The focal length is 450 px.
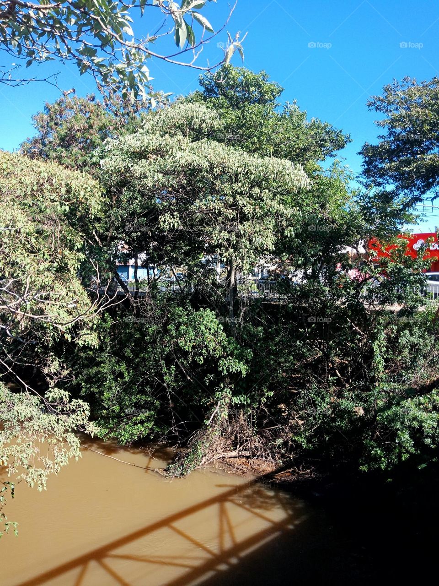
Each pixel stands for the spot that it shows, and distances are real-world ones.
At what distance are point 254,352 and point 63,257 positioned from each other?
3.38m

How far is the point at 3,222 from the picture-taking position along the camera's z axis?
5.15 m

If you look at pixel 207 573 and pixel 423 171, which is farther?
pixel 423 171

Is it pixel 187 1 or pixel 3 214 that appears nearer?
pixel 187 1

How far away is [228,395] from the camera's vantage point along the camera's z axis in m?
7.21

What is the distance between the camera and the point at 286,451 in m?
7.44

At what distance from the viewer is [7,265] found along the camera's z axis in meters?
5.17

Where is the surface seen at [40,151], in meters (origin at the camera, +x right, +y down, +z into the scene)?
(-6.88, -5.42, 17.11)

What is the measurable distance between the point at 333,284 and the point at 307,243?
83 centimetres

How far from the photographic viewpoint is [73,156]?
1431 cm

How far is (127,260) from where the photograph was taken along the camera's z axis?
8938mm

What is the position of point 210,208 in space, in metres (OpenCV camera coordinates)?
(-0.16, -1.40, 7.45)

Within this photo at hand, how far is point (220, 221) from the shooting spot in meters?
7.46

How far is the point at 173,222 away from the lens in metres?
7.56

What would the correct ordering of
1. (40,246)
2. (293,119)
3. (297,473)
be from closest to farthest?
1. (40,246)
2. (297,473)
3. (293,119)

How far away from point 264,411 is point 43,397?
12.1ft

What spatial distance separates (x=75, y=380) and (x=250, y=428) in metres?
3.21

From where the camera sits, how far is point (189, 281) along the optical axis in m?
8.30

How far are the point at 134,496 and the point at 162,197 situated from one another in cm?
490

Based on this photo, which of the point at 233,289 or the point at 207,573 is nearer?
the point at 207,573

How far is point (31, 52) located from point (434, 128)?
10888mm

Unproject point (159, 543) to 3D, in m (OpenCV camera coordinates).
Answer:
(-0.74, 3.09, 5.50)

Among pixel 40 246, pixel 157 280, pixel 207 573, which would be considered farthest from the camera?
pixel 157 280
